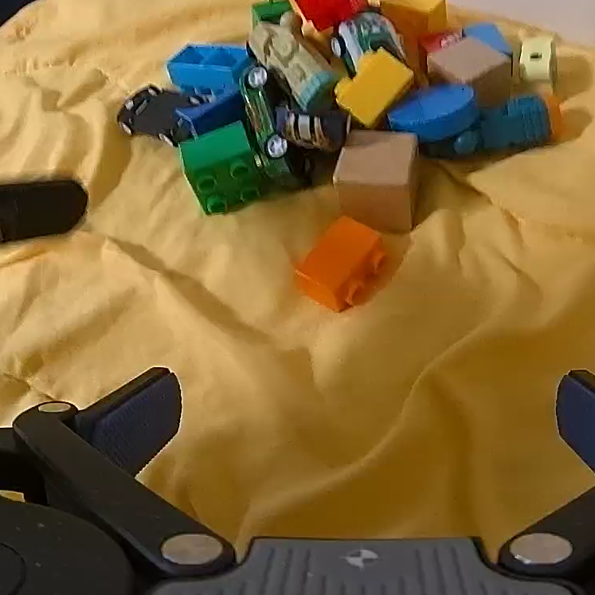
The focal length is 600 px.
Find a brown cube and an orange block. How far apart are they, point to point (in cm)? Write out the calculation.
Brown cube: pixel (377, 177), depth ≈ 22.9 cm
Orange block: pixel (338, 263), depth ≈ 22.2 cm
Gap in the image plane ≈ 3.6 cm
Depth gap = 22.9 - 22.2 = 0.7 cm
Total distance = √(gap in the image plane² + depth gap²) = √(3.6² + 0.7²) = 3.7 cm
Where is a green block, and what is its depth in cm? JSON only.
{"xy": [226, 168], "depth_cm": 25.3}
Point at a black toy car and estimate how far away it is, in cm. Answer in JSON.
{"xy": [150, 116], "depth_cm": 30.7}
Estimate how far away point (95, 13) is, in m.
0.42
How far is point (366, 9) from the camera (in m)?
0.29
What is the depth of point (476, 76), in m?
0.26
